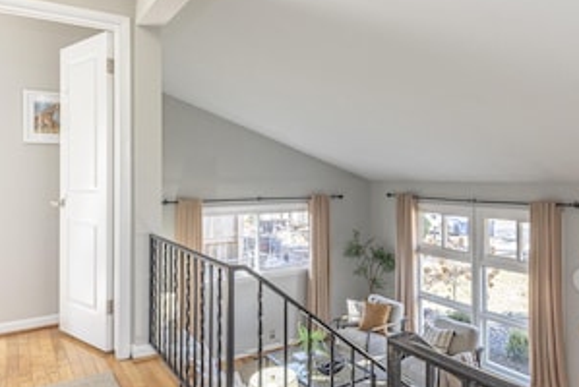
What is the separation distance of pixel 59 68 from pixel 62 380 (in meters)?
2.46

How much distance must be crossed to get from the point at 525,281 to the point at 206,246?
14.2 ft

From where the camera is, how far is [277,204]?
7.87 metres

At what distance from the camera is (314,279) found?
7882mm

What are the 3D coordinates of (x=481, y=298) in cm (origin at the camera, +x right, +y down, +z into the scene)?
(254, 139, 644)

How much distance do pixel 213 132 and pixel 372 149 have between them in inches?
91.6

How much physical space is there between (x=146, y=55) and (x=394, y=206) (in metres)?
5.20

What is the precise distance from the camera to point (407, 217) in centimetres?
734

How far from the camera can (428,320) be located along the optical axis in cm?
719

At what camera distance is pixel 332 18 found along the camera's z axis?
322cm

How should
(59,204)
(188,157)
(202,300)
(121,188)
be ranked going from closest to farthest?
(202,300)
(121,188)
(59,204)
(188,157)

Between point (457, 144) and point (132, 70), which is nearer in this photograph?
point (132, 70)

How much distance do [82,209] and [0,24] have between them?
5.53 feet

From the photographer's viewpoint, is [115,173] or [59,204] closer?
[115,173]

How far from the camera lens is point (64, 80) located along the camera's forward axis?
3916 millimetres

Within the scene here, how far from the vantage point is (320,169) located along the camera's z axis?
26.6 ft

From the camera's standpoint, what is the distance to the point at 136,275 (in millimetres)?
3348

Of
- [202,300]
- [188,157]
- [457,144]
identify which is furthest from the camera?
[188,157]

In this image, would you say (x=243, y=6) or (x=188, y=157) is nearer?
(x=243, y=6)

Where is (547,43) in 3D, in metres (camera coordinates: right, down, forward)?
(1.38, -0.81, 2.57)

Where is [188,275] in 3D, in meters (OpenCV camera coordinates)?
(-0.48, 0.43, 2.86)

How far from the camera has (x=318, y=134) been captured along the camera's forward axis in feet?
21.4

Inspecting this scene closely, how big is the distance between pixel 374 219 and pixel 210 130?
9.39 ft
